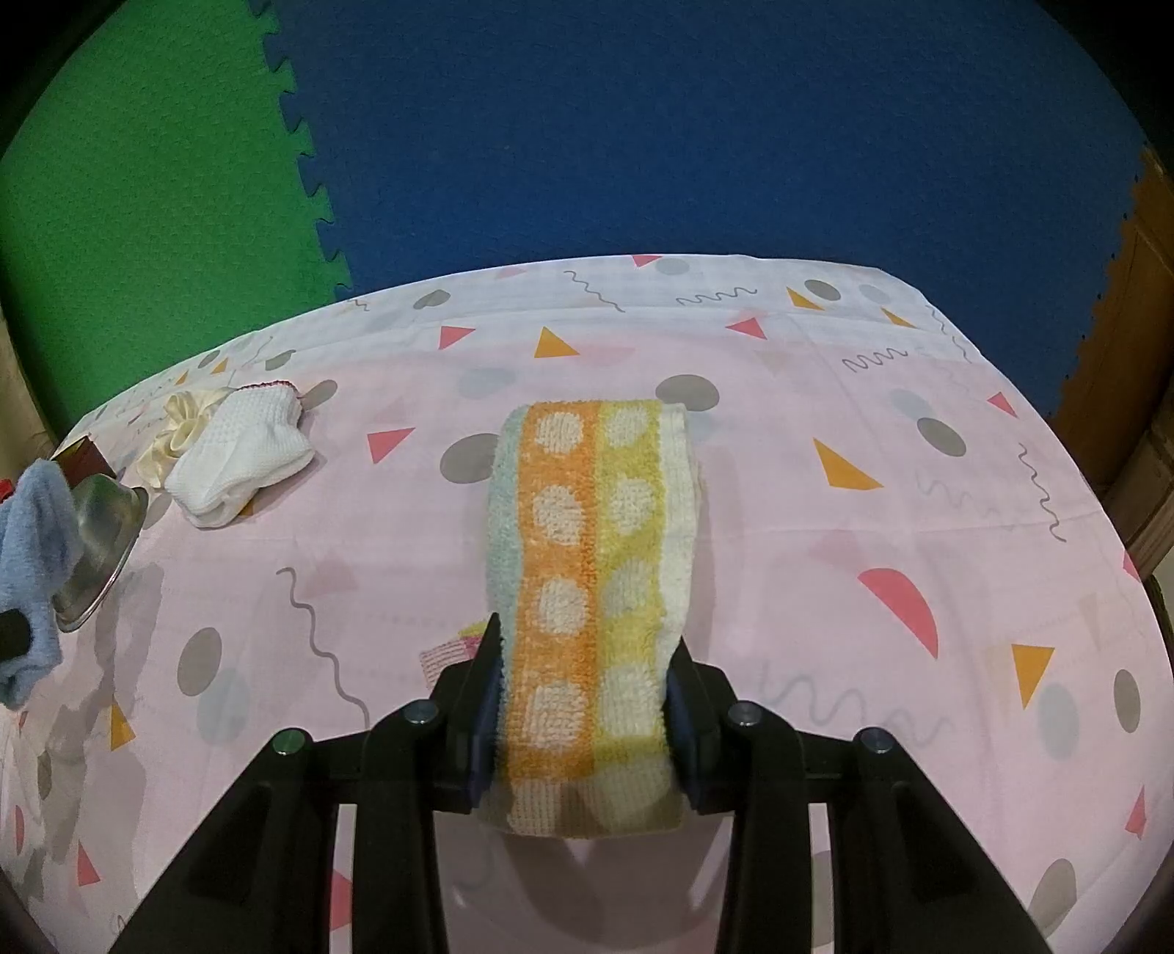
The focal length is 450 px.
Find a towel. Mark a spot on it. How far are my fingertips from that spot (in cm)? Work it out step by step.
Where the fingertips would meet: at (584, 631), depth ≈ 12.9 cm
Towel: at (593, 485), depth ≈ 11.9 cm
Ahead = object depth - fingertip depth = 11.9 - 12.9 = -1.0 cm
Right of the fingertips ≈ 0.2 cm
Down from the fingertips ≈ -4.2 cm
Distance = √(ahead² + right² + down²) = √((-1.0)² + 0.2² + (-4.2)²) = 4.3 cm
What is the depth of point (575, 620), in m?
0.099
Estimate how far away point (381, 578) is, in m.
0.150
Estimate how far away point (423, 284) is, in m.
0.342
